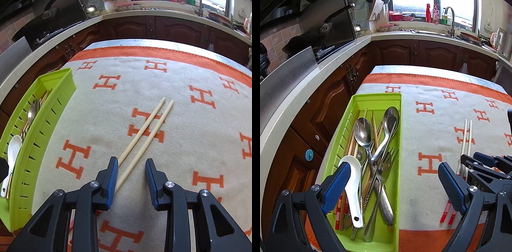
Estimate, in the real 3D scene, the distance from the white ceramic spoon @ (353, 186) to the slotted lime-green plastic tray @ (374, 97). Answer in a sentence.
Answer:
Measured in 3D, the distance from the white ceramic spoon @ (353, 186) to the slotted lime-green plastic tray @ (374, 97) is 196 millimeters.
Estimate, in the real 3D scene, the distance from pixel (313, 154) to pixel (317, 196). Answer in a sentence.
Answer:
Measured in 3D, the distance from pixel (313, 154) to pixel (317, 196) is 330 millimeters.
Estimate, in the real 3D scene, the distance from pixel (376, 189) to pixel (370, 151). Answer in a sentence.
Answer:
Measured in 3D, the distance from pixel (376, 189) to pixel (370, 151) is 71 millimeters.
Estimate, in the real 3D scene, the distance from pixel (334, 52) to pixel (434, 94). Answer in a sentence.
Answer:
Measured in 3D, the distance from pixel (334, 52) to pixel (434, 94) is 492 millimeters.
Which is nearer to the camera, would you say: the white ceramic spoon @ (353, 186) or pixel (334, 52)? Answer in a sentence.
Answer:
Between the white ceramic spoon @ (353, 186) and pixel (334, 52), the lens is nearest to the white ceramic spoon @ (353, 186).
